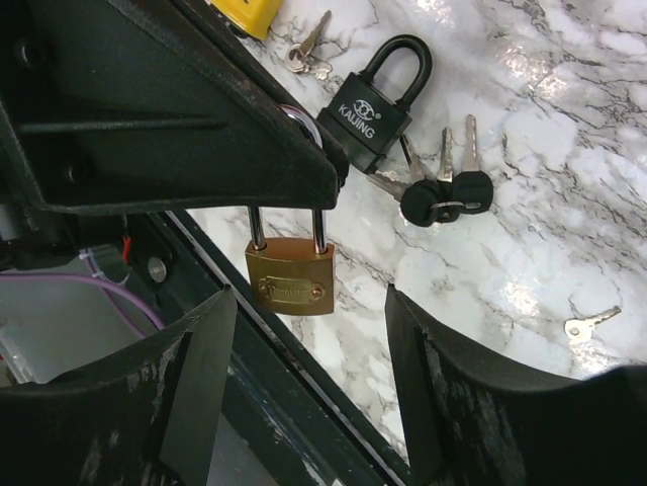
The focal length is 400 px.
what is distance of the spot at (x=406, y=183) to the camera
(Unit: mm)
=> Roughly 288 millimeters from the viewpoint.
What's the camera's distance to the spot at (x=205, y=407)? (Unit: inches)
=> Looks like 4.3 inches.
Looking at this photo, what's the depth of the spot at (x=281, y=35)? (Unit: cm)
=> Roughly 31.4 centimeters.
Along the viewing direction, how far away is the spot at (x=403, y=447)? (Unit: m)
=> Maybe 0.341 meters.
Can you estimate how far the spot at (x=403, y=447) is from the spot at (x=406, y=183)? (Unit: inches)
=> roughly 8.9 inches
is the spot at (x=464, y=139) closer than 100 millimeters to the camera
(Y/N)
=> N
